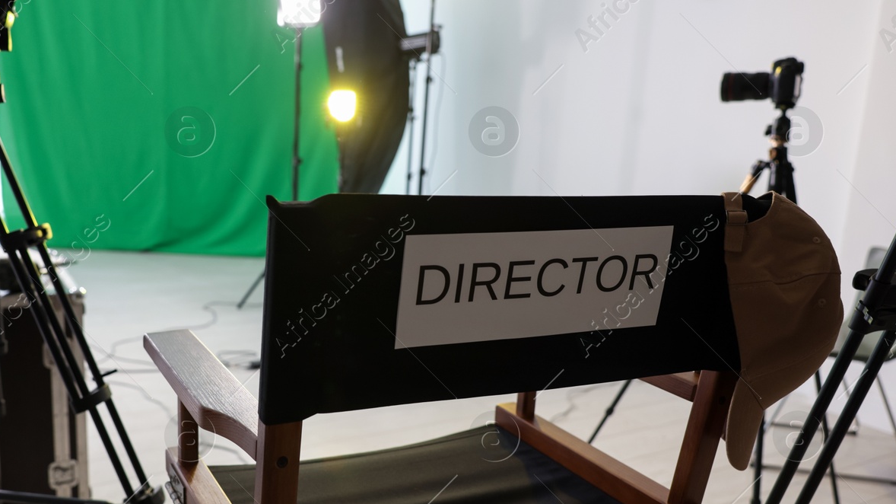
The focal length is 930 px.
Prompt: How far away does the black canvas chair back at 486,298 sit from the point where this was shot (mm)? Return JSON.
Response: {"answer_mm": 928}

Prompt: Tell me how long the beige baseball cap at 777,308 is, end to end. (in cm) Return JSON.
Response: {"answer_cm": 29.9}

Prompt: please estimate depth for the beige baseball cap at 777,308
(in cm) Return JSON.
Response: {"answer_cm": 101.8}

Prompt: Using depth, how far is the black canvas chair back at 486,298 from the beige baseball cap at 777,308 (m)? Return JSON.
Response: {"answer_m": 0.346}

